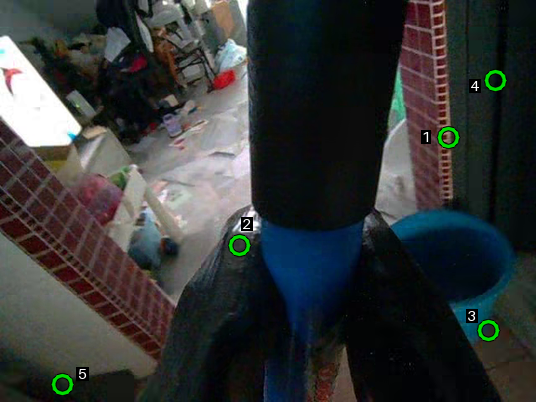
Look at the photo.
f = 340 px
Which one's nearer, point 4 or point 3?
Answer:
Point 4
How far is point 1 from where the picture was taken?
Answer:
About 77.4 centimetres
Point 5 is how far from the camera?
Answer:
About 101.6 centimetres
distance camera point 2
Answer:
About 6.8 centimetres
